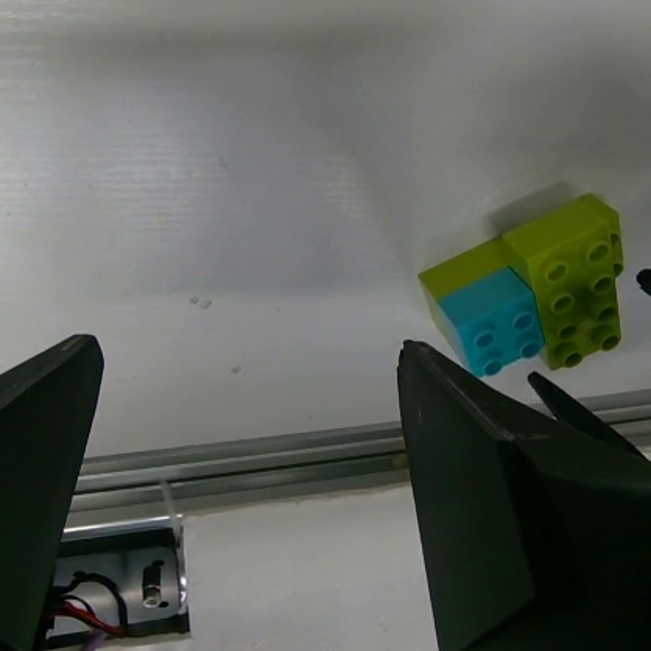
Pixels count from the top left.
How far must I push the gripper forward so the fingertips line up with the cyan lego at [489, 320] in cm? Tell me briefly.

The cyan lego at [489, 320] is 5.4 cm ahead.

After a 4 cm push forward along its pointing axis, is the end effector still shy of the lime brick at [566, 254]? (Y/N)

Y

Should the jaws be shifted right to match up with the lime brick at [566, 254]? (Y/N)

Y

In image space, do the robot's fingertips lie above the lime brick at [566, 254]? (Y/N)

N.

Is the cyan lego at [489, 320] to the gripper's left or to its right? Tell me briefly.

That's right.

